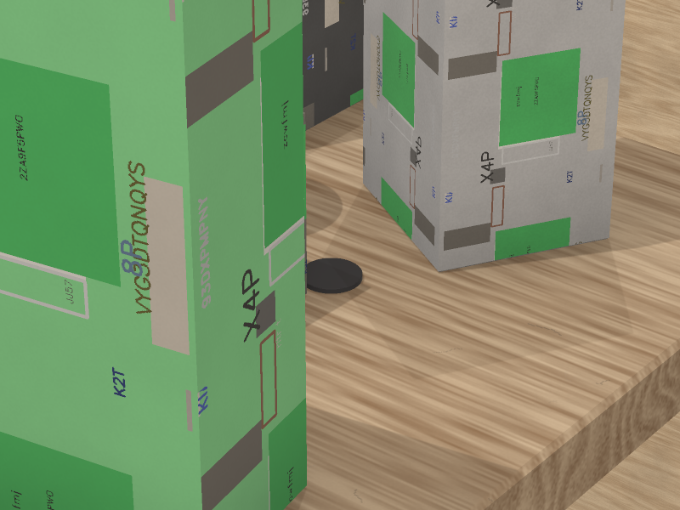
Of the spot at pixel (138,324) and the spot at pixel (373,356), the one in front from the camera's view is the spot at pixel (138,324).
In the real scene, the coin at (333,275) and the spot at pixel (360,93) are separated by 14 centimeters, point to point.
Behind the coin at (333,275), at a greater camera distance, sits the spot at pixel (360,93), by 12 centimeters.
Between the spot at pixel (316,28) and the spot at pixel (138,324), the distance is 28 centimeters.
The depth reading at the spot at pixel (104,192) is 54 centimeters.
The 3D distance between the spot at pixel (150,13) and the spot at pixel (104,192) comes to 5 centimeters.
